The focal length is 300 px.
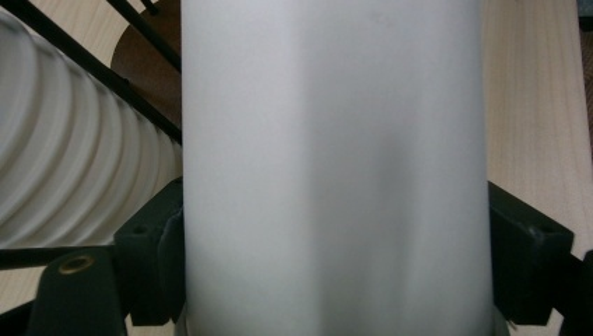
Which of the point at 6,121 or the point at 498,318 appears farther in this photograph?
the point at 6,121

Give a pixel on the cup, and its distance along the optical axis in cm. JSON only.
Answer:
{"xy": [336, 168], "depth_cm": 5.3}

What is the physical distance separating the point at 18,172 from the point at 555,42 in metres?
0.258

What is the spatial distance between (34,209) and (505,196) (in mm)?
145

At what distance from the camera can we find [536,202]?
0.485ft

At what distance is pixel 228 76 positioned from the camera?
55mm

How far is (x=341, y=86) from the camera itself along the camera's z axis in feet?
0.170

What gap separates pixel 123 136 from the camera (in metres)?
0.131

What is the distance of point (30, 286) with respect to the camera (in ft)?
0.626

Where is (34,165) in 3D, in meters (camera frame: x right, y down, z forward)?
(-0.085, -0.001, 0.098)

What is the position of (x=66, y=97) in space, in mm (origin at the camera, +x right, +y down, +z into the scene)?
(-81, -25, 106)

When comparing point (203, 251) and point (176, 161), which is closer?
point (203, 251)

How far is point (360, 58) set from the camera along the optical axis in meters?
0.051

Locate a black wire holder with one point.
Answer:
(140, 111)

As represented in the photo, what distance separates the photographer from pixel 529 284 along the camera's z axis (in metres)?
0.060

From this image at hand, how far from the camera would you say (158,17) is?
0.228 metres

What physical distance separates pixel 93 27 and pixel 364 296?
0.315 metres

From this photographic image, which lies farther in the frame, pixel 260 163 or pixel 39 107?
pixel 39 107
